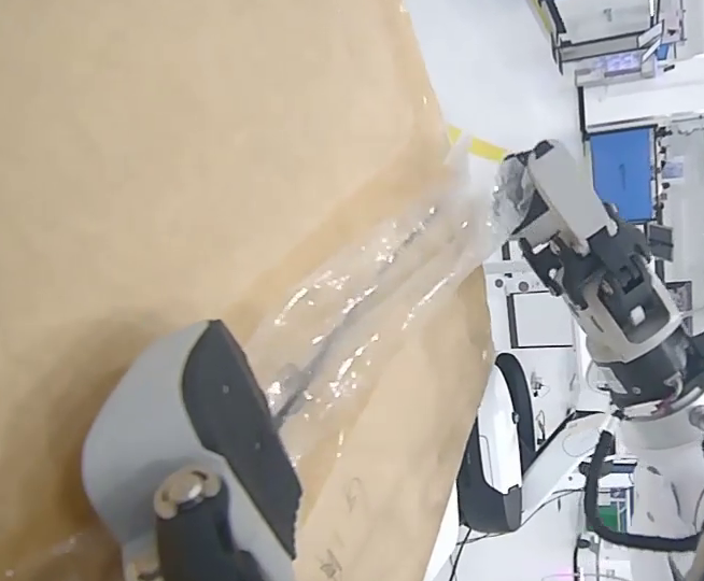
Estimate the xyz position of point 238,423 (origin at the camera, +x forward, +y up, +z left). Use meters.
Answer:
(0.105, -0.026, 0.022)

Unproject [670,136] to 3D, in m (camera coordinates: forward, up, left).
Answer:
(6.269, 2.128, -4.183)

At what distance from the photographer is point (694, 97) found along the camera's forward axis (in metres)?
5.286

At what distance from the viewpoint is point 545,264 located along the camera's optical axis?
28.0 centimetres

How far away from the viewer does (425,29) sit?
216.3 centimetres

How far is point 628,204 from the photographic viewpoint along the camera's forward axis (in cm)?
617.8

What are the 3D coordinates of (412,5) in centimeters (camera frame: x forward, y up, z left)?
(206.8, 110.3, -23.3)

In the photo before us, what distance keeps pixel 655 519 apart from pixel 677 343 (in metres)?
0.126

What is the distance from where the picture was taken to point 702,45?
548.2cm

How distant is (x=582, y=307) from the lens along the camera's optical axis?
0.252 metres

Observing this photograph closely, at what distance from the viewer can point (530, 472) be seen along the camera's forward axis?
189.7 centimetres

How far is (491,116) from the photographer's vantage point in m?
2.906

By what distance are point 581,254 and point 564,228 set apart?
16mm

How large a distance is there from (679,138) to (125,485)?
308.90 inches

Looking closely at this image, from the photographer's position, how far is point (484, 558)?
2.613m
